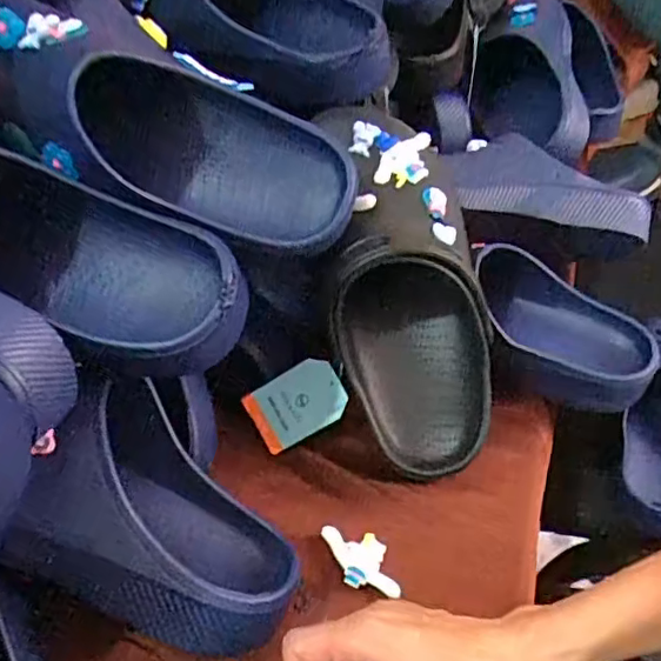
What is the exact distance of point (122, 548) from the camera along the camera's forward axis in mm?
361

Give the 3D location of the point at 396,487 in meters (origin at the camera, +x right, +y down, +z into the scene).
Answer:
(0.049, 0.116, 0.495)

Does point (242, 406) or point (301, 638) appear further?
point (242, 406)

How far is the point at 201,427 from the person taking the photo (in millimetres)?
469

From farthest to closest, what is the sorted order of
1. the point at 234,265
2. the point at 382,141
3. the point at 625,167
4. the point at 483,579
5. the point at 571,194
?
the point at 625,167
the point at 571,194
the point at 382,141
the point at 483,579
the point at 234,265

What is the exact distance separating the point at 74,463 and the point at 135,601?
0.273 feet

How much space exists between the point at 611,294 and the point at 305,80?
0.664 metres

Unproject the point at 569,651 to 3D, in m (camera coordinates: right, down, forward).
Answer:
(0.112, 0.150, 0.315)

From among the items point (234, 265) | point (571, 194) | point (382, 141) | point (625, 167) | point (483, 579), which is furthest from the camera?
point (625, 167)

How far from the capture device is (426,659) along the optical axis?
0.313 metres

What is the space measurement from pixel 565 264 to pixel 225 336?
1.285ft

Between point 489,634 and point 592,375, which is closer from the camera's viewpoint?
point 489,634

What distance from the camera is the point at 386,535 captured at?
46.4cm

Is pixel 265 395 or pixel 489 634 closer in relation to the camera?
pixel 489 634

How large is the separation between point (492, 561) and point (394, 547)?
0.213ft

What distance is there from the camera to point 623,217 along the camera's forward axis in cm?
58.3

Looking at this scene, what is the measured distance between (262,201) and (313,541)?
0.767 feet

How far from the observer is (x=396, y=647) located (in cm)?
32.2

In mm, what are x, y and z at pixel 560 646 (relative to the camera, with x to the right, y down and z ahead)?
(108, 148, 315)

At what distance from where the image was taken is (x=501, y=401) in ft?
1.748

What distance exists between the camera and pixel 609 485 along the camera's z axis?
64.2cm

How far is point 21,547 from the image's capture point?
36.1 cm

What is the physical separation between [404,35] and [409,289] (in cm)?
34.3
